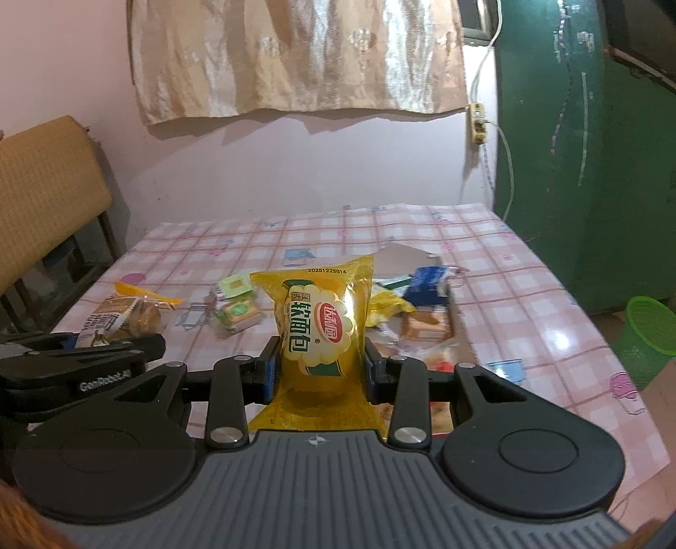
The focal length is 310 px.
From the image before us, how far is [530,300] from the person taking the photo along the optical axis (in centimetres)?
38.0

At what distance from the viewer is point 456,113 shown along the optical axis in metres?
0.997

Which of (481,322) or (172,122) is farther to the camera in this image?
(172,122)

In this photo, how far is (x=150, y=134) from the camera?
1039 mm

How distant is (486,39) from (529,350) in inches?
44.97

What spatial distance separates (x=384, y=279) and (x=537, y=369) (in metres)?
0.250

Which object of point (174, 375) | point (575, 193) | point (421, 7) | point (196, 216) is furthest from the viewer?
point (196, 216)

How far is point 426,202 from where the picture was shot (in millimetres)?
1188

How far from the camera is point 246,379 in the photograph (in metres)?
0.090

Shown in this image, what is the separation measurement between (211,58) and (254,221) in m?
0.705

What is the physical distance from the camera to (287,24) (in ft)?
2.725

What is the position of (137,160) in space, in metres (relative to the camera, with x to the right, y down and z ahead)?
(-0.783, -0.451, 1.093)

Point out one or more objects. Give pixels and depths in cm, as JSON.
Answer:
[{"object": "tabletop", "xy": [528, 295], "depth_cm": 38.7}, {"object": "yellow bread packet", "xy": [321, 321], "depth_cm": 11.8}]

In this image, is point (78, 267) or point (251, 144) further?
point (78, 267)

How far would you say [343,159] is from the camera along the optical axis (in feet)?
3.652

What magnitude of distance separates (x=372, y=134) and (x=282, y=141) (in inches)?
13.08

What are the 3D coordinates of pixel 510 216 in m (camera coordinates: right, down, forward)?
(0.701, -0.195, 1.018)

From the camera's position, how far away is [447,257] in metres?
0.512
